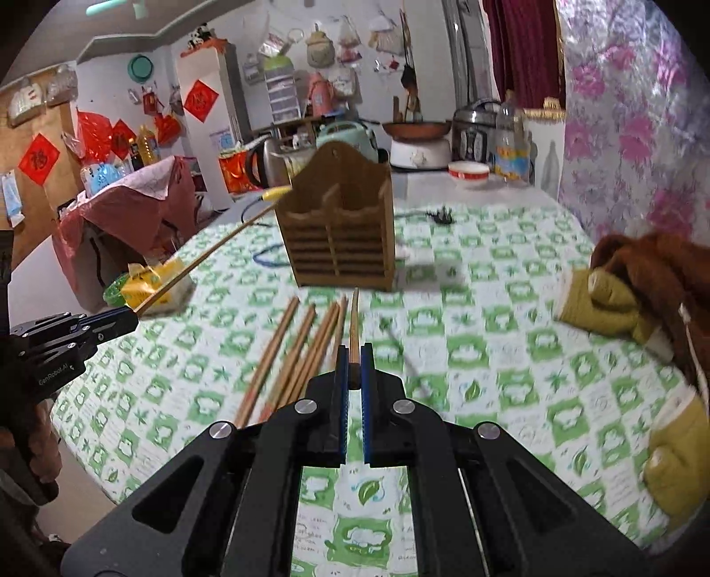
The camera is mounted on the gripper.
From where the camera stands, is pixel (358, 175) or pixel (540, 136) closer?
Pixel (358, 175).
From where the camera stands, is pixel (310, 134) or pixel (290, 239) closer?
Pixel (290, 239).
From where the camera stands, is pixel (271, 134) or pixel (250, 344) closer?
Pixel (250, 344).
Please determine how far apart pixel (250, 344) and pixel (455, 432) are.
30.2 centimetres.
